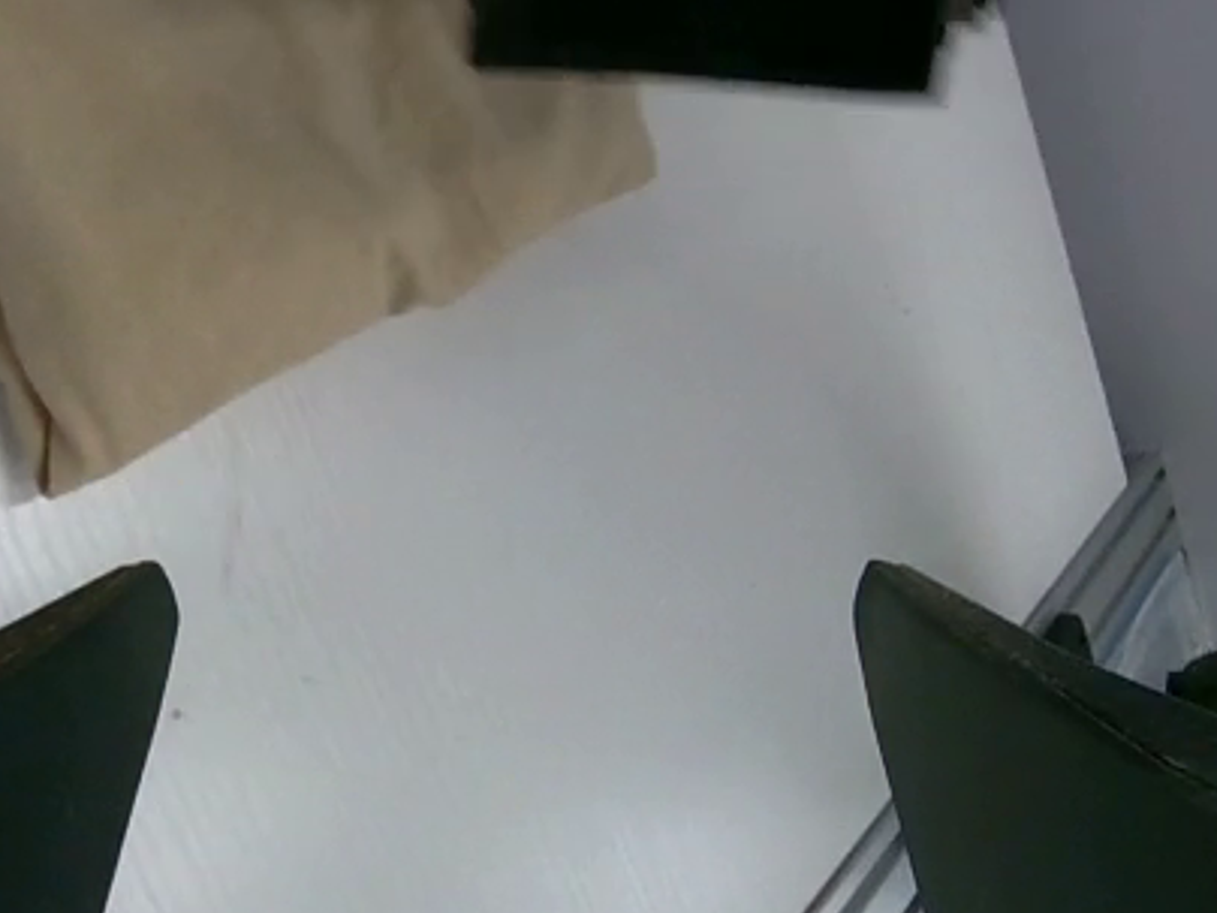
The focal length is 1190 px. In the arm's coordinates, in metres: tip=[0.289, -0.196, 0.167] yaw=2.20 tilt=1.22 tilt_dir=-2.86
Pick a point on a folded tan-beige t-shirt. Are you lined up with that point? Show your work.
Folded tan-beige t-shirt: at (155, 40)
Where the gripper would land, going straight down: (40, 623)
Offset right in the image: about 0.009 m
Offset up in the image: about 0.136 m
Image right, in the arm's axes = (cos(yaw), sin(yaw)) = (cos(2.20), sin(2.20)) = (-0.589, 0.808)
Image up, in the arm's axes = (-sin(yaw), cos(yaw)) = (-0.808, -0.589)
Move = offset right * image right + offset up * image up = 0.009 * (-0.589, 0.808) + 0.136 * (-0.808, -0.589) = (-0.115, -0.073) m
Target = tip + move = (0.289, -0.196) + (-0.115, -0.073) = (0.174, -0.269) m
Distance to move = sqrt((-0.115)^2 + (-0.073)^2) = 0.136 m
Lined up (within 0.02 m)? 0.136 >= 0.02, so no
